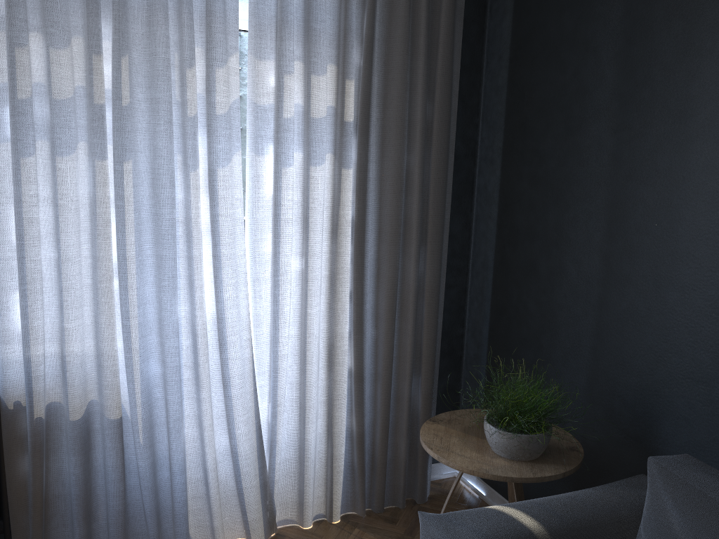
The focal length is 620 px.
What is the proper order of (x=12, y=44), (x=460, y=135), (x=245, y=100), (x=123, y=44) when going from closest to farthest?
(x=12, y=44) < (x=123, y=44) < (x=245, y=100) < (x=460, y=135)

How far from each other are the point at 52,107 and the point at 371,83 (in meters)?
1.18

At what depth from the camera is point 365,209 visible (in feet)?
8.55

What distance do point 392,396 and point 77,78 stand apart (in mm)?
1811

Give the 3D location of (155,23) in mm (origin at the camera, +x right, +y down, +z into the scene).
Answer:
(-711, -892, 2169)

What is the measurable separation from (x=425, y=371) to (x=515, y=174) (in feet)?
3.22

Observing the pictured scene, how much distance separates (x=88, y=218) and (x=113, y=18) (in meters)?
0.69

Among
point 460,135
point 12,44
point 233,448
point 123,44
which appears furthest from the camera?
point 460,135

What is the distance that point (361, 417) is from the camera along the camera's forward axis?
9.10 feet

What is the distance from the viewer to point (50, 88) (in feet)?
6.82

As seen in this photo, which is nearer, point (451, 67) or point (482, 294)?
point (451, 67)

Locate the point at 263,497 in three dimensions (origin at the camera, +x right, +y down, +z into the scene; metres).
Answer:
(-0.41, 0.93, 2.64)

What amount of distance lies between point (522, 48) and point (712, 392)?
63.1 inches

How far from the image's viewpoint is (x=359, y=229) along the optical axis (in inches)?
103

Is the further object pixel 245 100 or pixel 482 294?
pixel 482 294

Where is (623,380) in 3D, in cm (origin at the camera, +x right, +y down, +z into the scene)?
(96, 37, 225)

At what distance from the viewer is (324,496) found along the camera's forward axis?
2.82 metres

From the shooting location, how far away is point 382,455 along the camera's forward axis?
9.37 feet

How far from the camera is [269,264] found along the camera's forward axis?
8.28ft

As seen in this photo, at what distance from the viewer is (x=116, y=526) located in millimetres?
2402

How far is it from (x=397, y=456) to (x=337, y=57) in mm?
1794

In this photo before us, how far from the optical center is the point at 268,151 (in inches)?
96.0

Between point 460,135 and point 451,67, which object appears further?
point 460,135
